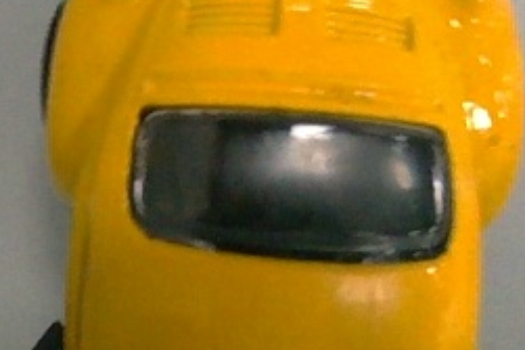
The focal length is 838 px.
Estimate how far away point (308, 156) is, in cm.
6.8
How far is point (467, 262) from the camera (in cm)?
7.0
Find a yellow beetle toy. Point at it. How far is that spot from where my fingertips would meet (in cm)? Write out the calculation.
Where the fingertips would meet: at (229, 327), depth ≈ 10.2 cm
Yellow beetle toy: at (273, 326), depth ≈ 6.7 cm
Ahead = object depth - fingertip depth = 6.7 - 10.2 = -3.5 cm
Right of the fingertips ≈ 0.1 cm
Down from the fingertips ≈ -0.7 cm
Distance = √(ahead² + right² + down²) = √((-3.5)² + 0.1² + (-0.7)²) = 3.6 cm
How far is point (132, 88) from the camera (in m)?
0.07
